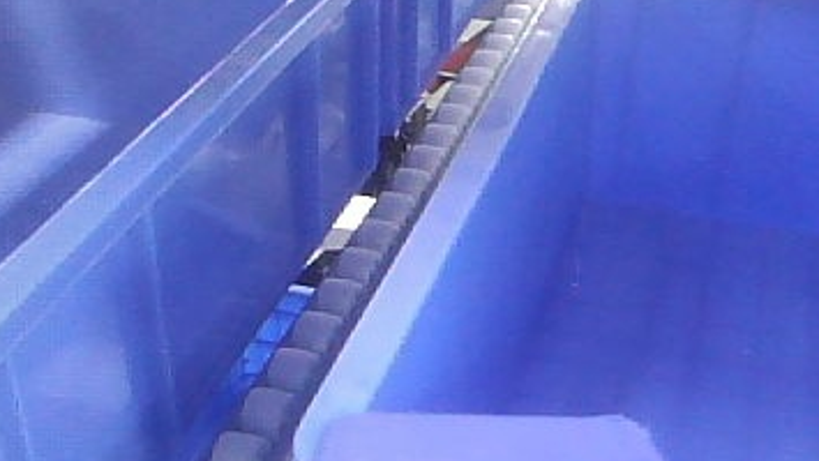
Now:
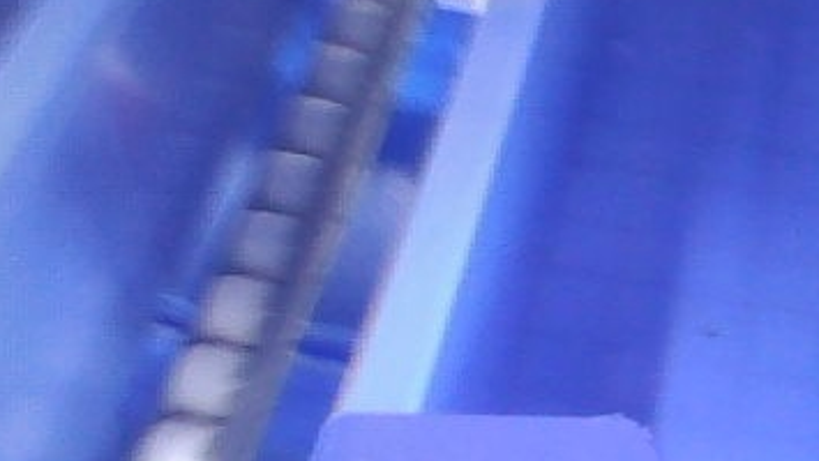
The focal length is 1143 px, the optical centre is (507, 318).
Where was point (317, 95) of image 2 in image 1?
[316, 308]
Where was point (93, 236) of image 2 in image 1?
[129, 342]
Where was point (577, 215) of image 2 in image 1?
[530, 394]
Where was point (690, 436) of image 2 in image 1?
out of view
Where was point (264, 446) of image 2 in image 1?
out of view
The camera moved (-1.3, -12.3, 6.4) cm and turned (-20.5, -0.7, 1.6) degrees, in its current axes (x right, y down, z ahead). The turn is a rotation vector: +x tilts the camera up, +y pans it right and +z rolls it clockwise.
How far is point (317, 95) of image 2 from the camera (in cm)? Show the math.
Match in image 1: (316, 308)
Lens distortion: small
With the camera's turn undone = (316, 308) rotated by (20.5, 0.7, -1.6) degrees = (311, -114)
Parallax in y = -114 - 95 = -209 px
Pixels from centre = -114 - 318 = -432 px
Depth = (focal length * move down - pixels from centre * move ahead) / parallax = (1143 * (-12.3) - (-432) * 6.4) / (-209) = (-14058.9 - (-2764.8)) / (-209) = -11294.1 / (-209) = 54.0 cm
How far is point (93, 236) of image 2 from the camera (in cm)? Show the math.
Match in image 1: (129, 342)
Lens distortion: small
With the camera's turn undone = (129, 342) rotated by (20.5, 0.7, -1.6) degrees = (118, -70)
Parallax in y = -70 - 236 = -306 px
Pixels from centre = -70 - 318 = -388 px
Depth = (focal length * move down - pixels from centre * move ahead) / parallax = (1143 * (-12.3) - (-388) * 6.4) / (-306) = (-14058.9 - (-2483.2)) / (-306) = -11575.7 / (-306) = 37.8 cm
